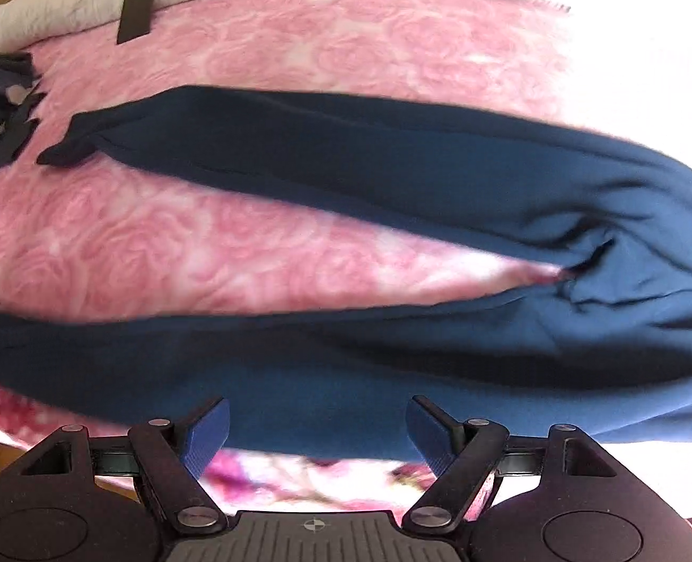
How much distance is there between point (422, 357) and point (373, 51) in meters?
0.46

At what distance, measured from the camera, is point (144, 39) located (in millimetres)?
576

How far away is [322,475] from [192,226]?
8.79 inches

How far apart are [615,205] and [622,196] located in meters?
0.02

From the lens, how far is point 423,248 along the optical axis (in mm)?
302

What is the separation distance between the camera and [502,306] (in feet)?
0.89

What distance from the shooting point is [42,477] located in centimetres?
5.2

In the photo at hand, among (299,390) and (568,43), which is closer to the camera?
(299,390)

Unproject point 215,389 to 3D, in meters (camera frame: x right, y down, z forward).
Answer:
(-0.087, 0.072, 0.249)

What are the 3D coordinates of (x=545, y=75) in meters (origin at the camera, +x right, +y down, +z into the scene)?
(0.297, -0.302, 0.475)

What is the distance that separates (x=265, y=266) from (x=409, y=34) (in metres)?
0.48

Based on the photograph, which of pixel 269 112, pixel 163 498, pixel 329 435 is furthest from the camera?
pixel 269 112

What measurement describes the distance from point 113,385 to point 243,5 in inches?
27.57

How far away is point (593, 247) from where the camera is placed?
0.921 ft

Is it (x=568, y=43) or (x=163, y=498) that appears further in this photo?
(x=568, y=43)

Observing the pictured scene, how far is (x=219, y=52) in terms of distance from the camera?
52.4 centimetres

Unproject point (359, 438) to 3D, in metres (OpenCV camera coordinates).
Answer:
(0.010, 0.099, 0.240)

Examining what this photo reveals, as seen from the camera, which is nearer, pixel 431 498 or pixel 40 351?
pixel 431 498

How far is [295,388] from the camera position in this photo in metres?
0.25

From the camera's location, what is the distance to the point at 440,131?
354 mm

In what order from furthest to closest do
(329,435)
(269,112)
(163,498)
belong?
1. (269,112)
2. (329,435)
3. (163,498)

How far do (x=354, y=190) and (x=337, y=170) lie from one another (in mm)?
27

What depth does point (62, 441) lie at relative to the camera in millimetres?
67
